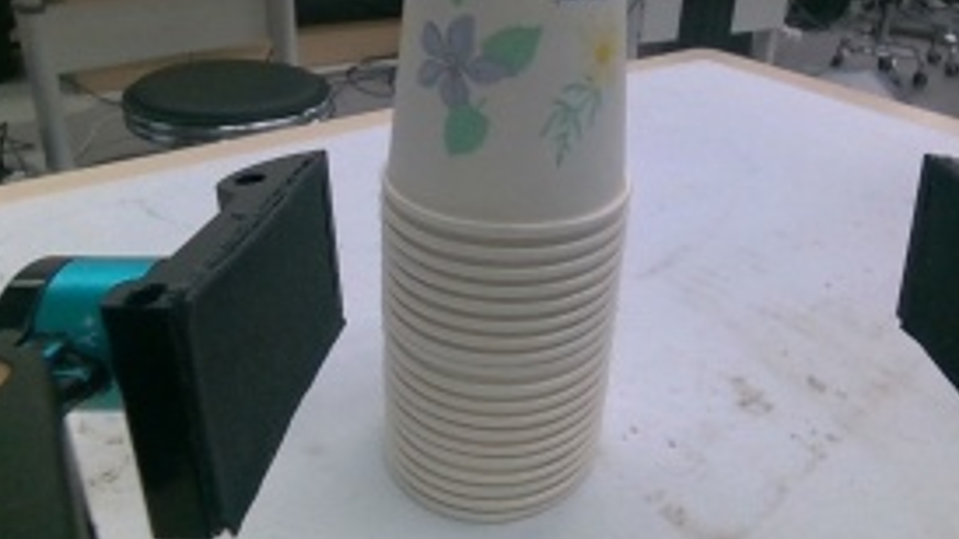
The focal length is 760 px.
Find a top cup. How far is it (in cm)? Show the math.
Pixel: (509, 96)
Edge pixels: (399, 45), (619, 56)
Apparent size = √((619 - 399)² + (56 - 45)²) = 220 px
Real size ≈ 5.6 cm
Distance = focal length × real size / apparent size = 760 × 5.6 / 220 = 19.3 cm
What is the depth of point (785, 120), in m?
0.604
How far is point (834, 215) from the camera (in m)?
0.448
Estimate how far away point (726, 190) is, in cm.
47.1
